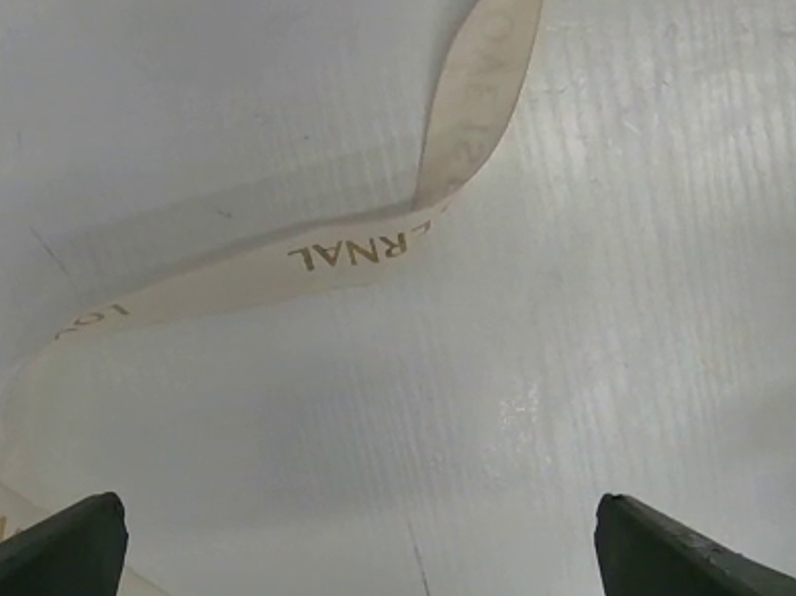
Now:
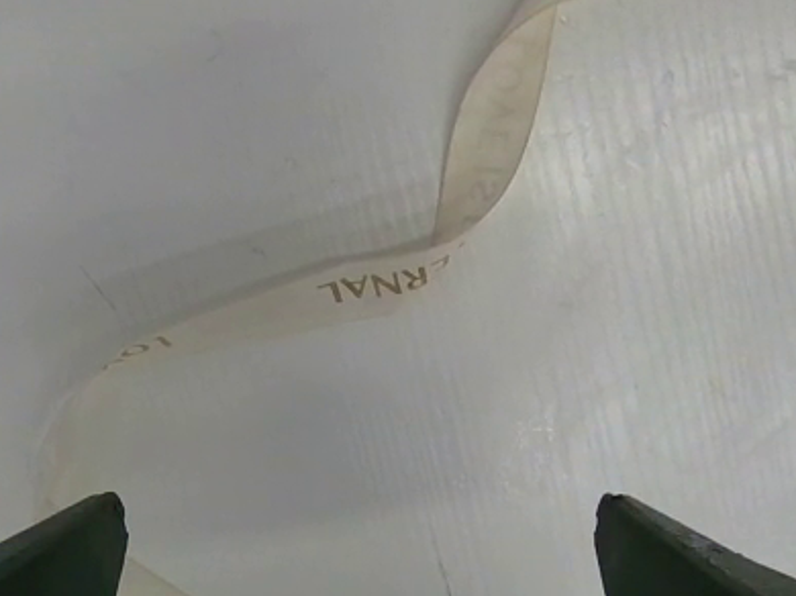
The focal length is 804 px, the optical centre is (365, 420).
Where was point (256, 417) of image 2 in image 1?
[221, 392]
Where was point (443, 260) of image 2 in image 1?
[425, 226]
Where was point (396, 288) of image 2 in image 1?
[374, 256]
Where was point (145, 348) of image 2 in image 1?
[101, 316]
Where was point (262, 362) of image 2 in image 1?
[227, 333]
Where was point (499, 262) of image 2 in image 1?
[484, 229]
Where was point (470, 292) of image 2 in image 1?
[452, 262]
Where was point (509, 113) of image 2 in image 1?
[498, 66]
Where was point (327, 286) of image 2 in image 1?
[298, 253]
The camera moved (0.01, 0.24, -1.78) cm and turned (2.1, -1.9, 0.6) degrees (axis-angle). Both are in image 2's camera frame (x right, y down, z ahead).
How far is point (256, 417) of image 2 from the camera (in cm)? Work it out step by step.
Same point in image 1: (221, 392)
Lens distortion: small
With the camera's turn undone = (221, 392) rotated by (-2.1, 1.9, -0.6) degrees = (248, 423)
Disparity in x = 248 − 256 = -8 px, too small to triangulate
Depth by eye ≈ 28.4 cm
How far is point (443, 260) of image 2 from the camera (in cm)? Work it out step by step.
Same point in image 1: (425, 226)
Lens distortion: small
With the camera's turn undone = (425, 226) rotated by (-2.1, 1.9, -0.6) degrees = (449, 256)
Disparity in x = 449 − 443 = 6 px, too small to triangulate
Depth by eye ≈ 25.5 cm
